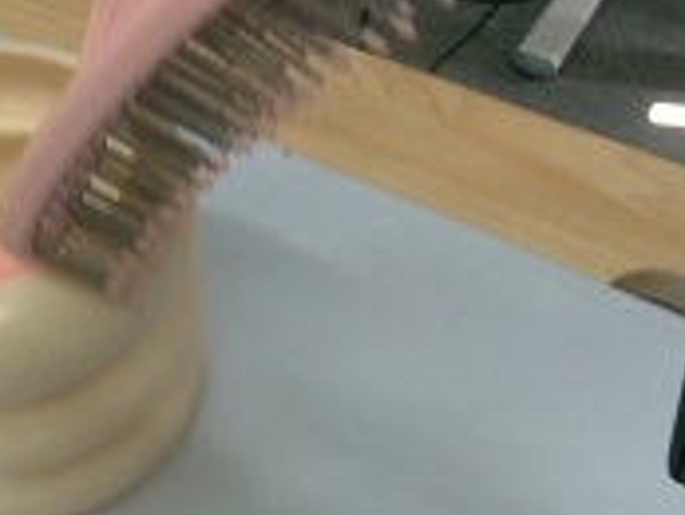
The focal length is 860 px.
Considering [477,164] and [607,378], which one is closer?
[607,378]

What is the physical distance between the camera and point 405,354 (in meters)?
0.280

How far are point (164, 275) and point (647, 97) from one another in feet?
4.218

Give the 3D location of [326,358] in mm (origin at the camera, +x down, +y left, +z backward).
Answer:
(32, 6, -275)

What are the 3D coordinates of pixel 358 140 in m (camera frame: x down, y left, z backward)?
(-0.049, -0.005, -0.371)

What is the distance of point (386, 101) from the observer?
0.389 m

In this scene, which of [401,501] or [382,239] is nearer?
[401,501]

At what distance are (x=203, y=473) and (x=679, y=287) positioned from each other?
0.192m

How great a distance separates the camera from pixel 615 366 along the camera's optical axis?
28.6 centimetres

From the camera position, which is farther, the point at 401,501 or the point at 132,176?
the point at 401,501

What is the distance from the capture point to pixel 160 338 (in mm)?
204

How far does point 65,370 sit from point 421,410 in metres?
0.124

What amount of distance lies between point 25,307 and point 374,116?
0.241 m

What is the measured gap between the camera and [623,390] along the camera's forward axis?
28.0 cm

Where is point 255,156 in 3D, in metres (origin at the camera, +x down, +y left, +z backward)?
(-0.039, 0.034, -0.330)

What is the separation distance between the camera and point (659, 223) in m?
0.359

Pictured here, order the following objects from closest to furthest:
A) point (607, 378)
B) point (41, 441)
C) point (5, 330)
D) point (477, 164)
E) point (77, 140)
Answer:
1. point (77, 140)
2. point (5, 330)
3. point (41, 441)
4. point (607, 378)
5. point (477, 164)

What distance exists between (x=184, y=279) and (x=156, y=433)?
47mm

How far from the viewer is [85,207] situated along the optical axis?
13.8 centimetres

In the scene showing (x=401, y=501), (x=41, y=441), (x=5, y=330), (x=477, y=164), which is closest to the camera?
(x=5, y=330)

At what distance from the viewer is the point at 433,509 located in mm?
247

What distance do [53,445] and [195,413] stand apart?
6.7 centimetres

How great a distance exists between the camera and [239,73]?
0.382ft
